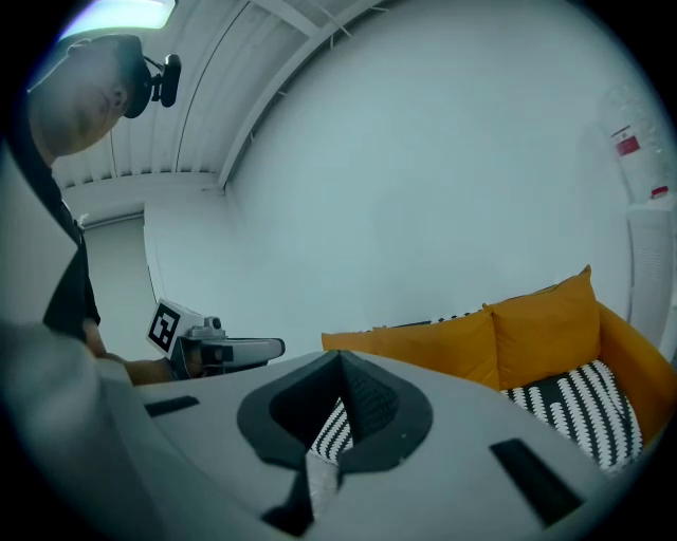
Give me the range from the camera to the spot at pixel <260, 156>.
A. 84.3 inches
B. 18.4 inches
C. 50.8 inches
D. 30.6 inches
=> C.
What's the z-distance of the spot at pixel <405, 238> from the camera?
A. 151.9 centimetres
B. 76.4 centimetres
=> B.
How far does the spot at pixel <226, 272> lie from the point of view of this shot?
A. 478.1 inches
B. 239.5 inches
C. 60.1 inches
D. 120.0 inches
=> C.
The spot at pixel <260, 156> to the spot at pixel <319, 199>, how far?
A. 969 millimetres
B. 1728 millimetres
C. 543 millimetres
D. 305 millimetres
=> A.
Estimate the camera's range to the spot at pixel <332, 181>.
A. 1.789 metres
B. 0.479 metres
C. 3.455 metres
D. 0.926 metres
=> D.
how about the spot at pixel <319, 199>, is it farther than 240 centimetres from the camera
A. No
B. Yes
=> A.
